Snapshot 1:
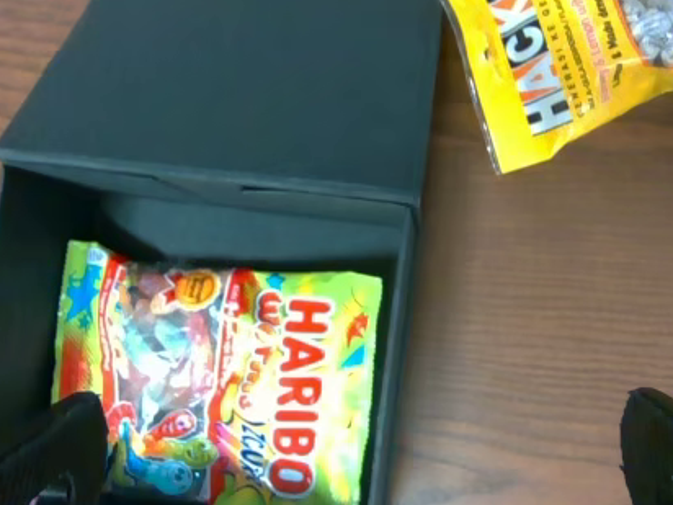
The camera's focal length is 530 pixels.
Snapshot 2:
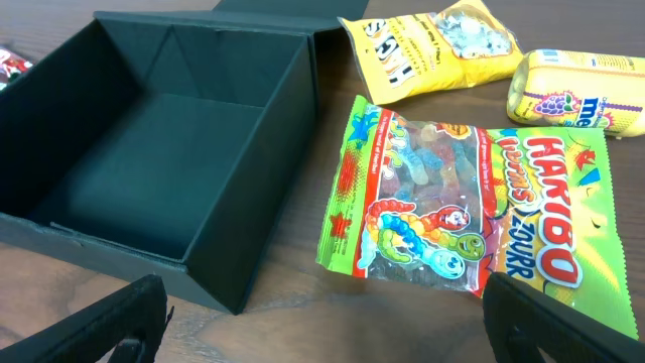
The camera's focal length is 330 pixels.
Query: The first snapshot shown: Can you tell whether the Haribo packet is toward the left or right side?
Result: Left.
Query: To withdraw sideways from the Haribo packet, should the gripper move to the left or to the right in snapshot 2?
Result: Left.
